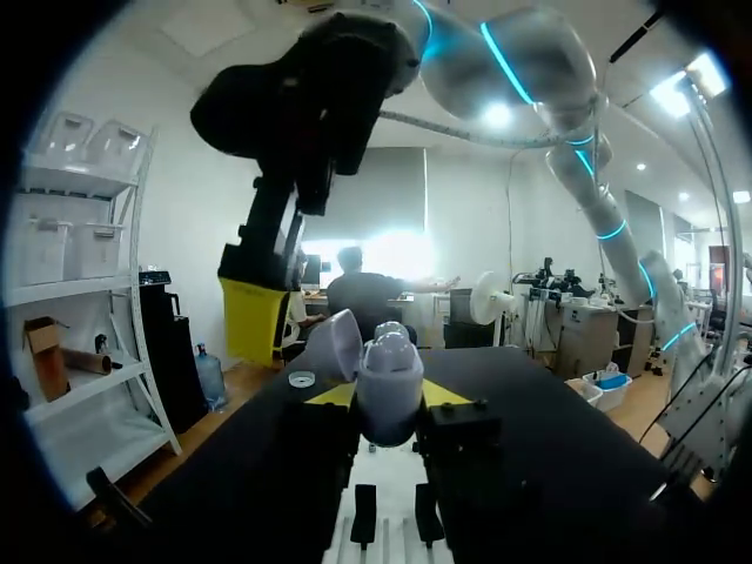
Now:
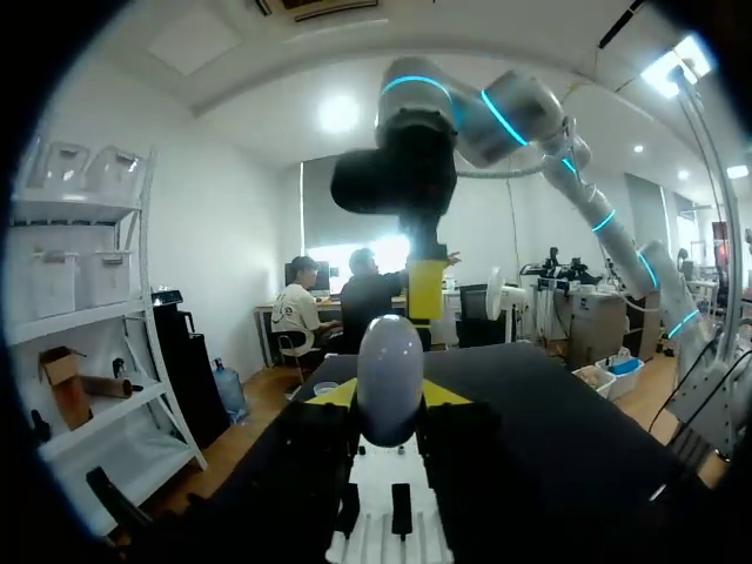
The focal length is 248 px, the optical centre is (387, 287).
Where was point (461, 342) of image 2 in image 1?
[447, 346]
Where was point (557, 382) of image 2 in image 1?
[551, 389]
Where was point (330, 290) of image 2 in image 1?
[320, 285]
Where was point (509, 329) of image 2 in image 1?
[497, 336]
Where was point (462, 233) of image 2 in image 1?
[456, 239]
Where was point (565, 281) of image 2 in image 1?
[558, 292]
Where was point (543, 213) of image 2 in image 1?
[540, 223]
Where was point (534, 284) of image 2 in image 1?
[525, 294]
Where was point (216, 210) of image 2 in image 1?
[212, 195]
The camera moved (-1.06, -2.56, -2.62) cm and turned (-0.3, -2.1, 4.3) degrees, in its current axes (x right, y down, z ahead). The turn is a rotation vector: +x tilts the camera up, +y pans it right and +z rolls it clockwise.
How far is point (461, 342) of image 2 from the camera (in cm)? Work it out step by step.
In image 1: (447, 346)
Lens distortion: small
Corrected for the turn = (447, 346) rotated by (0.3, 2.1, -4.3) degrees = (461, 340)
Parallax in y = 340 - 342 = -2 px, too small to triangulate
Depth by eye: about 186.1 cm
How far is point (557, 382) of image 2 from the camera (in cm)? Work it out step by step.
In image 1: (551, 389)
Lens distortion: too large to triangulate
Depth by eye: about 43.9 cm
